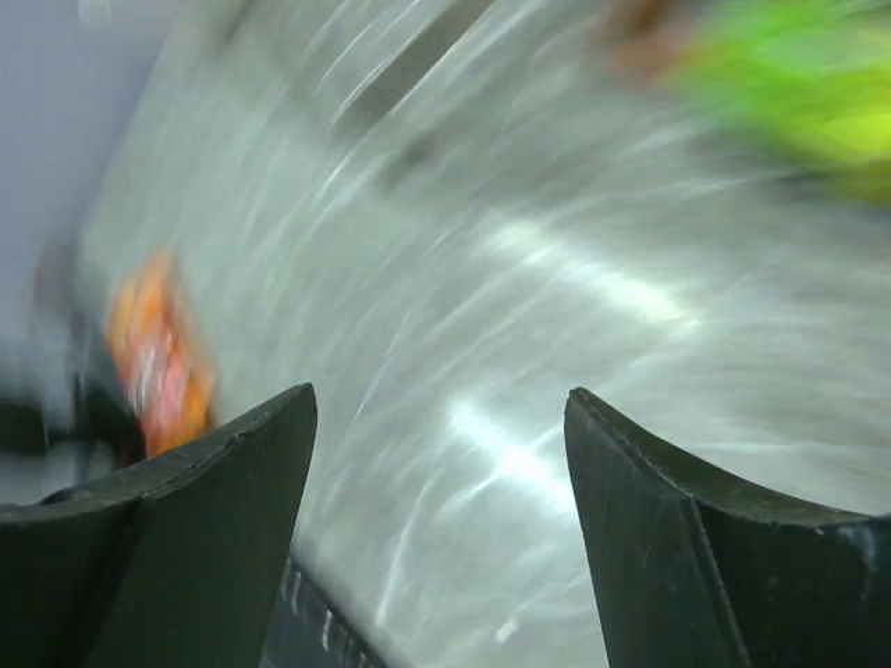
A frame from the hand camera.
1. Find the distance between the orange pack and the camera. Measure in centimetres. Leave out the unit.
50.9
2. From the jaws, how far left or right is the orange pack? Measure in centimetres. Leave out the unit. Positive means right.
-26.9
